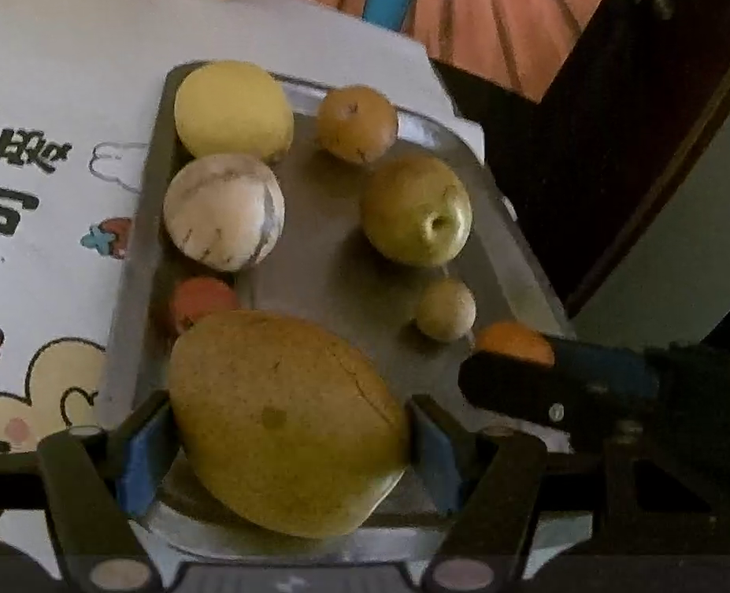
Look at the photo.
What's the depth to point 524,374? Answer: Estimated at 17.4 cm.
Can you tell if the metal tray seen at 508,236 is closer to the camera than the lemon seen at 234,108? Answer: No
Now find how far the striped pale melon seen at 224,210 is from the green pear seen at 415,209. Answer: Roughly 8.4 cm.
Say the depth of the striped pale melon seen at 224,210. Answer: Approximately 20.7 cm.
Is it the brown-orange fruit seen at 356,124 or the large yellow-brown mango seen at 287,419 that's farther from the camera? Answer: I think the brown-orange fruit.
